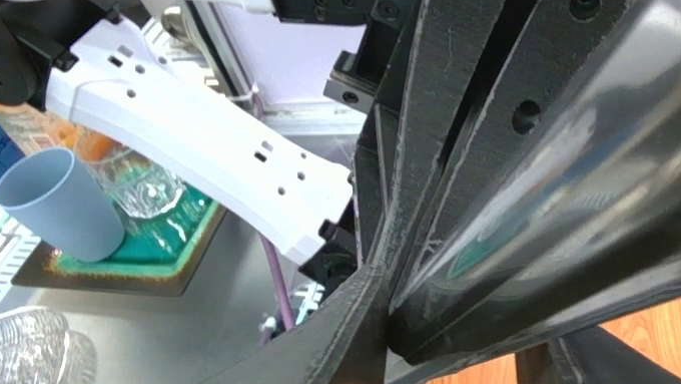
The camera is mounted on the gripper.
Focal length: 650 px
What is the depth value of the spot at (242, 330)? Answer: The camera is 23.8 inches from the spot at (242, 330).
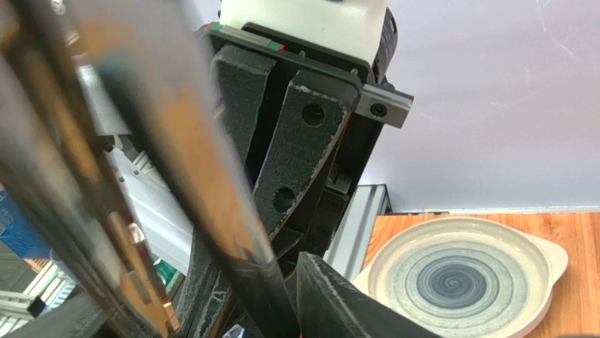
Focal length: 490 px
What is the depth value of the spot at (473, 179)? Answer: The camera is 27.2 inches from the spot at (473, 179).
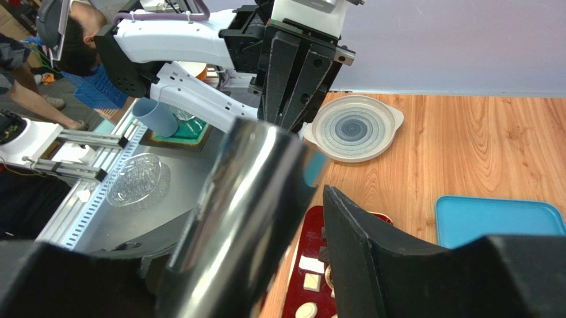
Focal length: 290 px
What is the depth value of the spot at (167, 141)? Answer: The camera is 30.3 inches from the spot at (167, 141).
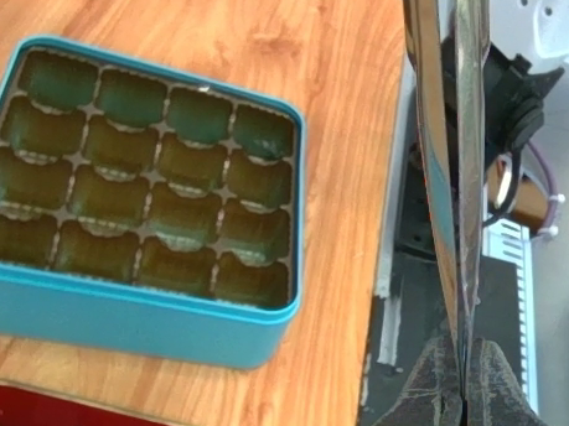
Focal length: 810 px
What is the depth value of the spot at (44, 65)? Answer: The camera is 21.5 inches from the spot at (44, 65).
